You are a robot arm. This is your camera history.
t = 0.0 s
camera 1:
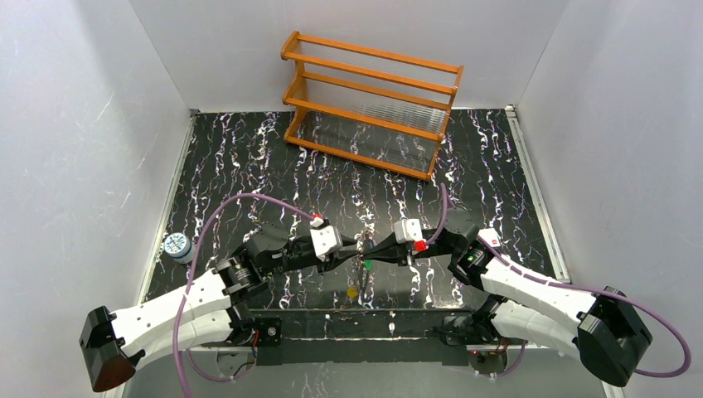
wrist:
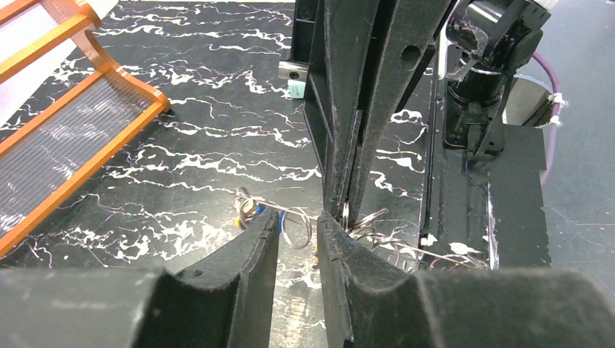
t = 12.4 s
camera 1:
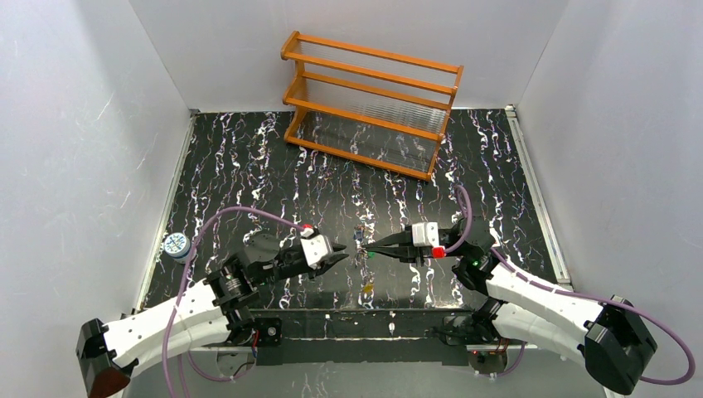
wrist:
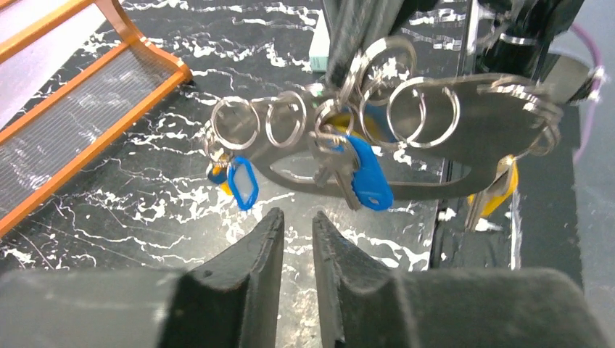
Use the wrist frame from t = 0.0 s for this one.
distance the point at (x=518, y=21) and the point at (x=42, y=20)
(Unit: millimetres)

613 mm.

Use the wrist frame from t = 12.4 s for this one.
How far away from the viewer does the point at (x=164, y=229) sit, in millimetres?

375 mm.

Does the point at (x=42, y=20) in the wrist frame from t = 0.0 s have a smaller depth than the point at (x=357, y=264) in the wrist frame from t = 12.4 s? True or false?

False.

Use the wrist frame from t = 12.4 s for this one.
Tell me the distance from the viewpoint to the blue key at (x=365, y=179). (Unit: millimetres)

125 mm.

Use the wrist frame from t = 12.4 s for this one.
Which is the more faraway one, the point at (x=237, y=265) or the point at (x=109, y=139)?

The point at (x=109, y=139).

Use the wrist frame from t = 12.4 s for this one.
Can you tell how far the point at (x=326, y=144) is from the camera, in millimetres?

117 mm.

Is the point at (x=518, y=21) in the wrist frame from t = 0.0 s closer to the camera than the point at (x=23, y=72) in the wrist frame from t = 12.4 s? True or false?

True.

